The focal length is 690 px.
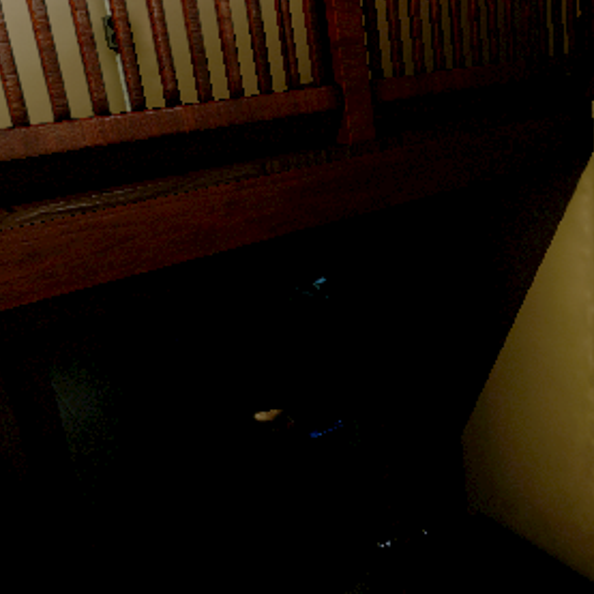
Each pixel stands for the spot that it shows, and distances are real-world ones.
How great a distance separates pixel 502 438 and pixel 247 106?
2.46 metres

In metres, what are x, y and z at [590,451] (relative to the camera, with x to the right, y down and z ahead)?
(1.36, 0.70, 3.02)

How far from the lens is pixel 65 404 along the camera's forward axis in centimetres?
802

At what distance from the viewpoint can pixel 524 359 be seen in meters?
3.22

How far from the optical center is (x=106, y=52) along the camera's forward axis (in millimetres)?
3024

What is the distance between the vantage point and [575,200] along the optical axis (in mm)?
2673

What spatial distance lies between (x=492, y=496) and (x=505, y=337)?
1.02 metres

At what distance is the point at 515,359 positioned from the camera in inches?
129

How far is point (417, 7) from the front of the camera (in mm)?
2017

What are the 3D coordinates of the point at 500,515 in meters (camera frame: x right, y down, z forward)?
(1.15, 1.20, 3.76)

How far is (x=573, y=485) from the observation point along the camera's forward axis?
3183 millimetres

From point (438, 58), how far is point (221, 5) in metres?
0.74

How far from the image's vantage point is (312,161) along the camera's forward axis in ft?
6.30

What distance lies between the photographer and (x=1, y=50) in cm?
154

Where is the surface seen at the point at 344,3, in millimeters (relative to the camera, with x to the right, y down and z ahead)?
(143, -828, 1867)
